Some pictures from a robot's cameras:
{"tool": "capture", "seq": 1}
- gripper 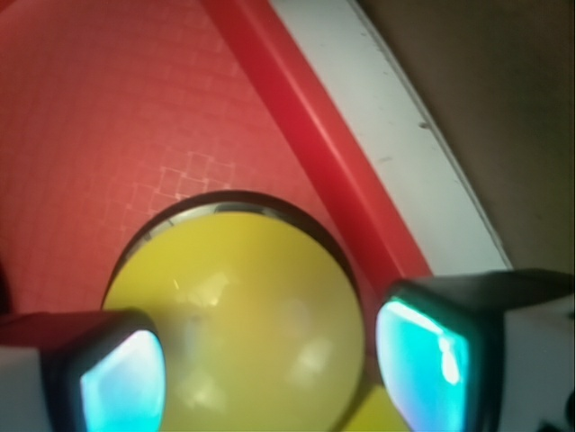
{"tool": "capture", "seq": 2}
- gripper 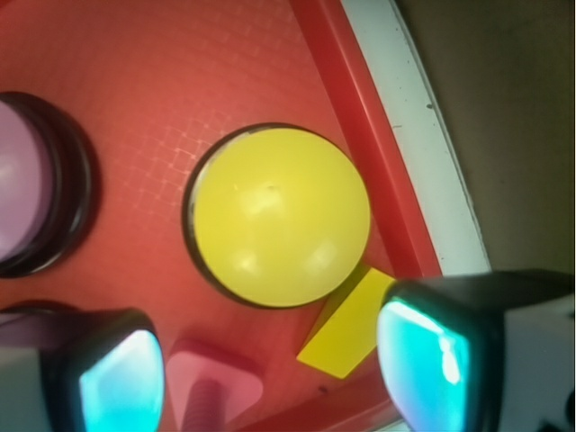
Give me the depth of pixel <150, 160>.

14.5 centimetres.

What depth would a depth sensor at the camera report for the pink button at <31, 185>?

10.9 centimetres.

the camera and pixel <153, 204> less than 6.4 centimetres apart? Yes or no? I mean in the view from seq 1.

No.

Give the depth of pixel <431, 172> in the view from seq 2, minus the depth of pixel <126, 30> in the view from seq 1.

4.8 centimetres.

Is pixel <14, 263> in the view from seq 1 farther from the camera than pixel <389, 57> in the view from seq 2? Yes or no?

No.

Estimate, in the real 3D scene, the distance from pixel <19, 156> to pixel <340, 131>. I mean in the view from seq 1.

12.9 centimetres.

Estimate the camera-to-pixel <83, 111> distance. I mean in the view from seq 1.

11.7 centimetres.

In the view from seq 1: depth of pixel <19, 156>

11.3 centimetres.

